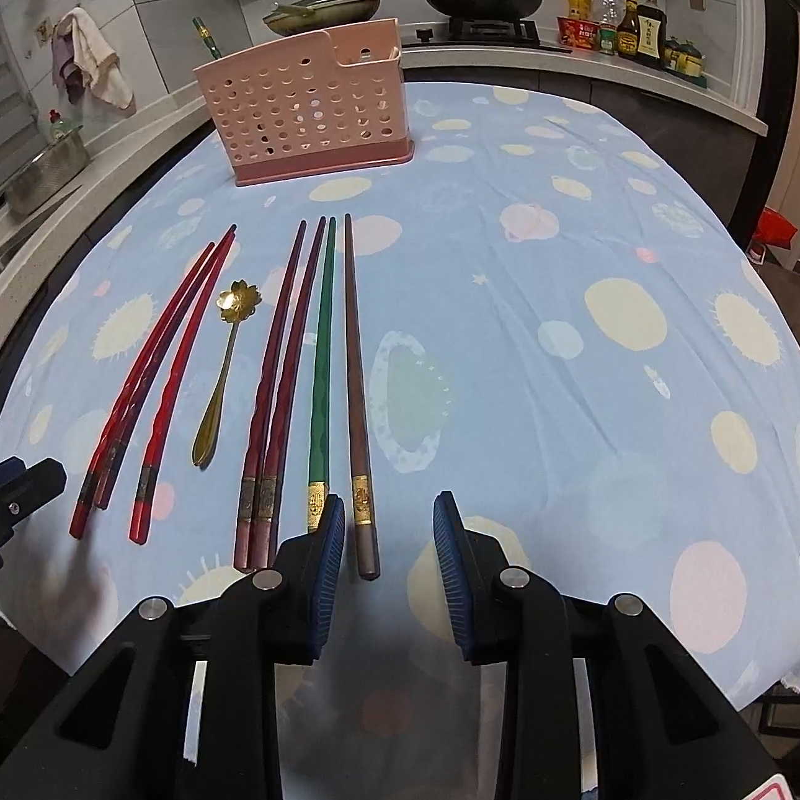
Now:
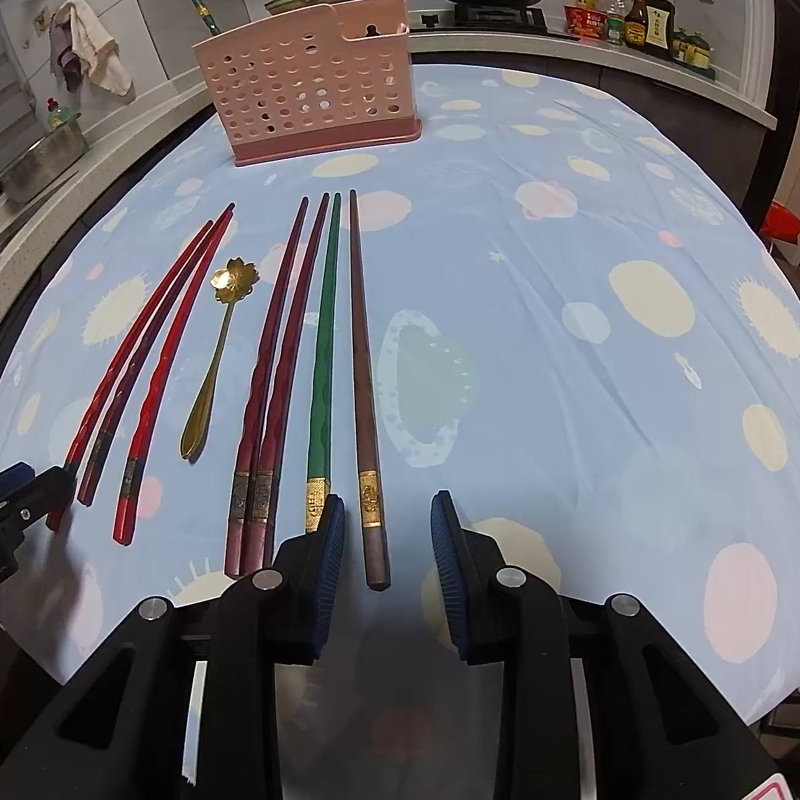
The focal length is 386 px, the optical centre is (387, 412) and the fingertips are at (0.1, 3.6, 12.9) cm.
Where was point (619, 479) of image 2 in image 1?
[586, 483]
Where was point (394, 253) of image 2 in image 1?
[385, 277]
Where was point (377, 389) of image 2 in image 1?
[369, 403]
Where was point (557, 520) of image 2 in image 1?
[528, 520]
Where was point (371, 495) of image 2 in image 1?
[362, 497]
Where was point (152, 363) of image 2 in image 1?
[163, 378]
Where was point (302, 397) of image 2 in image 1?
[302, 410]
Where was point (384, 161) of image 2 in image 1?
[377, 185]
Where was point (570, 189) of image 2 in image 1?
[551, 210]
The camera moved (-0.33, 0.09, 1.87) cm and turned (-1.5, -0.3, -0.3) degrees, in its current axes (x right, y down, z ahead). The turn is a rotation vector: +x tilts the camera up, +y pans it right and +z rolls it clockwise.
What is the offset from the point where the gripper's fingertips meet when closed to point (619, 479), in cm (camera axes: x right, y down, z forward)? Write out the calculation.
Match in image 1: (586, 483)
Lens distortion: too large to triangulate
Estimated depth: about 11.9 cm
Right of the camera: about 8.3 cm
Down from the camera: about 2.4 cm
Offset = (right, down, depth) - fingertips = (8.3, 2.4, 11.9) - (0.1, 3.6, 12.9) = (8.2, -1.2, -1.0) cm
If I closed now, would that point be between the fingertips? no
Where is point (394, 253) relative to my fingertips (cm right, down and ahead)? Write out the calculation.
Match in image 1: (385, 277)
Lens distortion: too large to triangulate
Estimated depth: about 19.1 cm
Right of the camera: about 0.3 cm
Down from the camera: about -8.3 cm
Offset = (right, down, depth) - fingertips = (0.3, -8.3, 19.1) - (0.1, 3.6, 12.9) = (0.2, -11.9, 6.2) cm
If I closed now, would that point be between the fingertips? no
